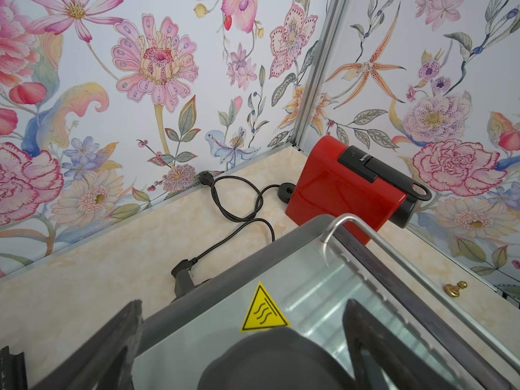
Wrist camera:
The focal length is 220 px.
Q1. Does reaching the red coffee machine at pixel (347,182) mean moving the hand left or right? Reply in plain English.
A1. right

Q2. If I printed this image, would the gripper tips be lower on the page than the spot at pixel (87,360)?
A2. No.

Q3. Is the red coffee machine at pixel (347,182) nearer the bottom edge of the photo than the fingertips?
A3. No.

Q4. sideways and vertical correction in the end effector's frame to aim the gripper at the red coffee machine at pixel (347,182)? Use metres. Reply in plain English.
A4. It's 0.194 m to the right and 0.084 m down.

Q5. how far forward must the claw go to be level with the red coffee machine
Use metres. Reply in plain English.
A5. 0.309 m from the fingertips.

